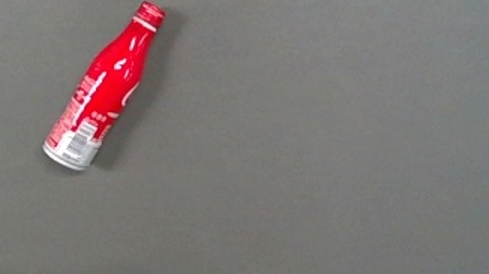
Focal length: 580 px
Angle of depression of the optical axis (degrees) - 85°
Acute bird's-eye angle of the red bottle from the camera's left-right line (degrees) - 58°
